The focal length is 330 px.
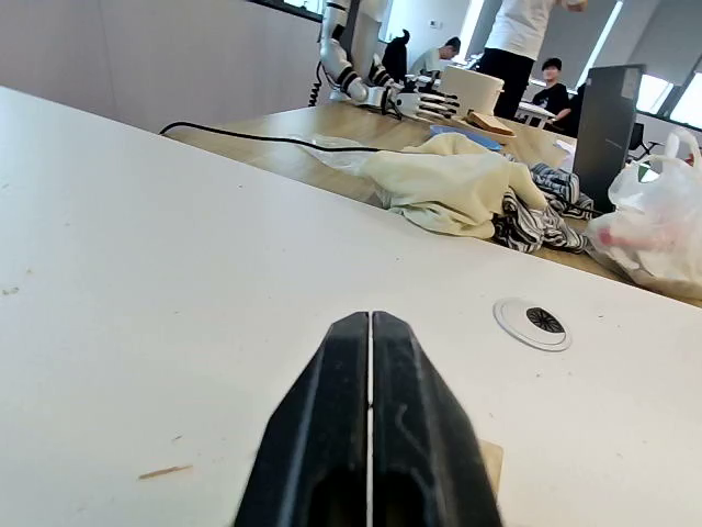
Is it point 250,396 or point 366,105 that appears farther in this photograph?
point 366,105

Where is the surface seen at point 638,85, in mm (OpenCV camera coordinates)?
(423, -311, 502)

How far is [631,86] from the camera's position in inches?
20.51

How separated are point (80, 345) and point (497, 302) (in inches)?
10.75

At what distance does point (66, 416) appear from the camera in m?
0.14

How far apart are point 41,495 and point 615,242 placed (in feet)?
1.81

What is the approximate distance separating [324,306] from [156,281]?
10.8 centimetres

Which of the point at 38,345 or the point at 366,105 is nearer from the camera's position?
the point at 38,345

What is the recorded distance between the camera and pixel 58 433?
132mm

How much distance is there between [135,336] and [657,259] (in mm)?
530

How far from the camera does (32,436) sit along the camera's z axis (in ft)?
0.42

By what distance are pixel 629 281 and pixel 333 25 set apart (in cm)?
116.0

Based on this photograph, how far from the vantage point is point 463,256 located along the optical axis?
322 millimetres

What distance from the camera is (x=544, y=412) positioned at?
0.19m

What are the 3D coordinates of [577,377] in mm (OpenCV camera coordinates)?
(143, 59, 222)

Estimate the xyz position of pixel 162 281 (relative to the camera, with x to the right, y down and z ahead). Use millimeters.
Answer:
(-128, -5, 213)

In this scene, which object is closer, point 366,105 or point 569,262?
point 569,262

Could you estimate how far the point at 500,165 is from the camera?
37.5 centimetres

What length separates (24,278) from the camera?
0.633 ft

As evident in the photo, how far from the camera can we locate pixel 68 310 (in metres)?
0.18

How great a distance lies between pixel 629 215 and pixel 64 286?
562 millimetres

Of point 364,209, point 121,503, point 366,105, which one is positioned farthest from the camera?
point 366,105

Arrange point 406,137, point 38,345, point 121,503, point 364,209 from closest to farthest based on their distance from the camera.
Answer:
point 121,503
point 38,345
point 364,209
point 406,137
